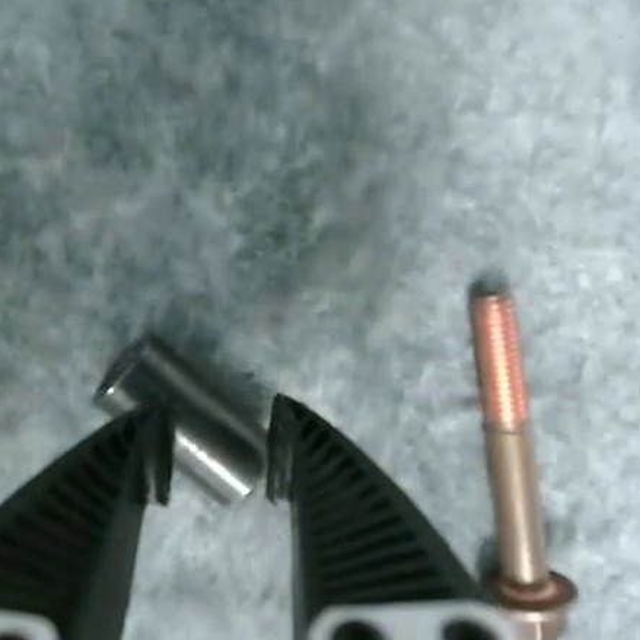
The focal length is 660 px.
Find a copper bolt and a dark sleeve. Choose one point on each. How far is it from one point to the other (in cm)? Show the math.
Copper bolt: pixel (509, 443), depth ≈ 14.1 cm
Dark sleeve: pixel (180, 410), depth ≈ 12.3 cm
Difference in the image plane ≈ 7.0 cm
Depth difference = 14.1 − 12.3 = 1.8 cm
Straight-line distance = √(difference in the image plane² + depth difference²) = √(7.0² + 1.8²) = 7.2 cm
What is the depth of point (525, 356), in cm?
14.5
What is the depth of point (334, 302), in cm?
13.6
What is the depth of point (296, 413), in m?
0.12
